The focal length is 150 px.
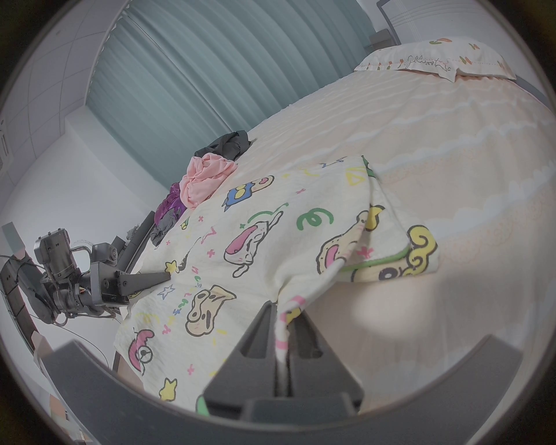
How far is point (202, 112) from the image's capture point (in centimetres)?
123.8

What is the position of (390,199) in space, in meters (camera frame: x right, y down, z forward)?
(0.078, -0.016, 0.088)

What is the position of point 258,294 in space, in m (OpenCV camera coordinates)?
(-0.012, 0.044, 0.088)

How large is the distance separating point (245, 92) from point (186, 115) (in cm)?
72.0

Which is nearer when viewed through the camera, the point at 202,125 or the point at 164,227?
the point at 164,227

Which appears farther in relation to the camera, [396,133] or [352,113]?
[352,113]

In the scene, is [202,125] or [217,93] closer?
[217,93]

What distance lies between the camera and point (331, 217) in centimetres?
8.4

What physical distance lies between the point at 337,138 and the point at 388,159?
0.102 m

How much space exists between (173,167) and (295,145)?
2.248 metres

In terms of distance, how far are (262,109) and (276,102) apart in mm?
153

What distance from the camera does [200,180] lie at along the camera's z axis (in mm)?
395

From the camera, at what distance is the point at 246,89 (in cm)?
107.2

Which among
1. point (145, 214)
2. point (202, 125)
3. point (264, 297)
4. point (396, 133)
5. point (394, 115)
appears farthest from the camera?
point (145, 214)

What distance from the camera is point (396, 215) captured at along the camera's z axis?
7.8 cm

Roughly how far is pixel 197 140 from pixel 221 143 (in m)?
1.399

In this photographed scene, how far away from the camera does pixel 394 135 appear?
0.421 ft

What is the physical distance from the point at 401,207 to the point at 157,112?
7.367 feet

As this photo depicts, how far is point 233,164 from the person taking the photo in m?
0.417

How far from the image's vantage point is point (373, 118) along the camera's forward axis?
0.174 m

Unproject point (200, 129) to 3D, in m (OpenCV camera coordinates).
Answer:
(-0.857, -1.035, 1.383)

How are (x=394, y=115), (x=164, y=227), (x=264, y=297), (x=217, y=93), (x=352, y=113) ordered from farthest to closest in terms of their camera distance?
1. (x=217, y=93)
2. (x=164, y=227)
3. (x=352, y=113)
4. (x=394, y=115)
5. (x=264, y=297)

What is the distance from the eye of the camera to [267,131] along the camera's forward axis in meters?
0.563
